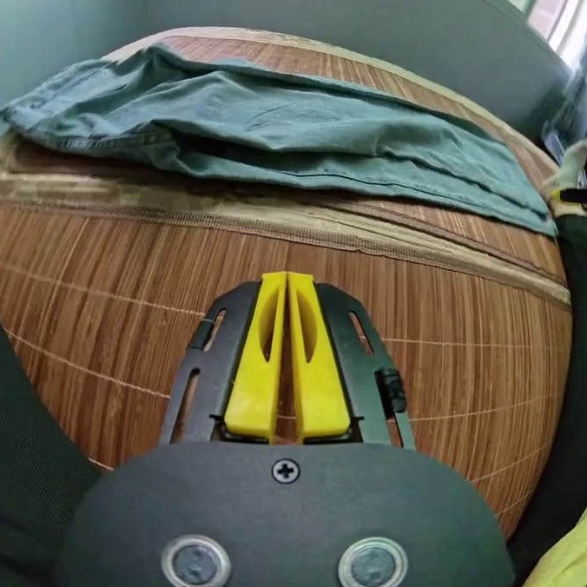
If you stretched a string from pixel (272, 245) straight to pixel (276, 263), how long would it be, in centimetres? 1.7
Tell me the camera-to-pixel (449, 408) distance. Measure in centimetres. 17.0
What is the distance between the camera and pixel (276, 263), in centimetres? 19.0
